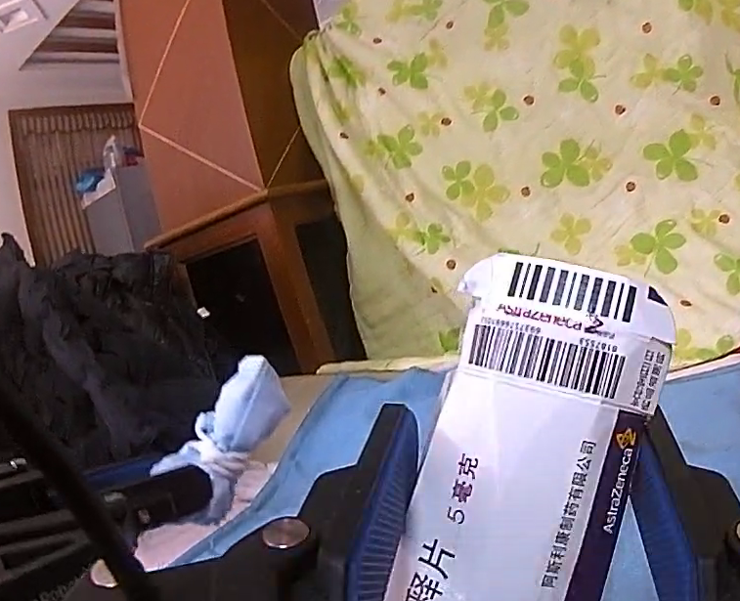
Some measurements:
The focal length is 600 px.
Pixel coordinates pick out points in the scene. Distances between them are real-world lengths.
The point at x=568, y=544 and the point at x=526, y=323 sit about four centimetres from each other.
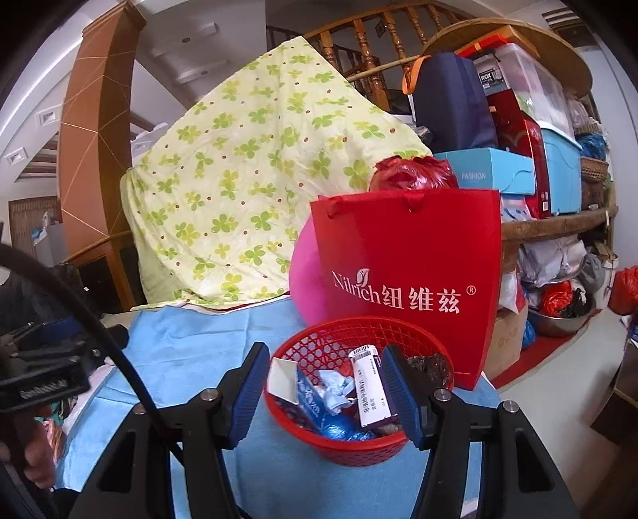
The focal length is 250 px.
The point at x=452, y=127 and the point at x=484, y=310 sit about fifty-five centimetres from each other.
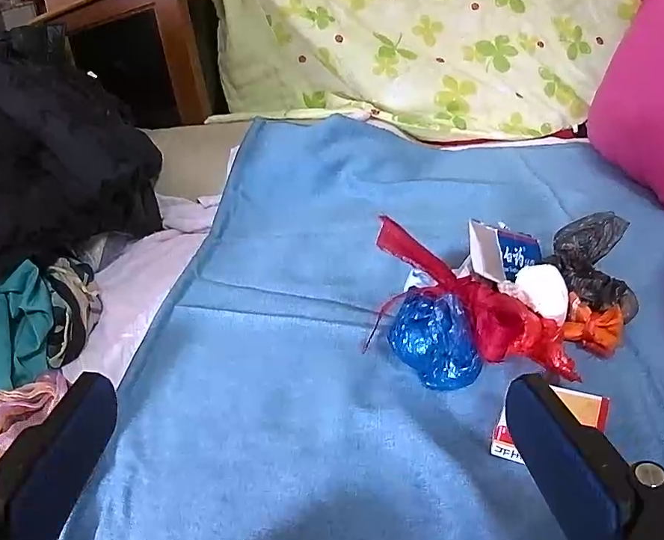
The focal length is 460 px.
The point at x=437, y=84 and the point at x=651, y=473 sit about ninety-seven centimetres from each other.
